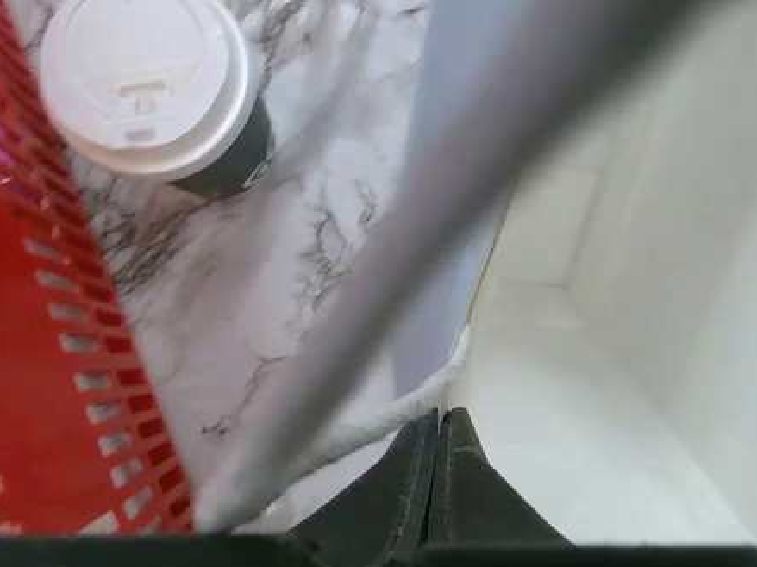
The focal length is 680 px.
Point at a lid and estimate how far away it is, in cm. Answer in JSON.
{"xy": [133, 54], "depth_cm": 28.2}
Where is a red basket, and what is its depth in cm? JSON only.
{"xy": [42, 435], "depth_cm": 23.9}
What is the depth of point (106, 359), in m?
0.33
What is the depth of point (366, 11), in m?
0.40
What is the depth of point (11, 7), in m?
0.39
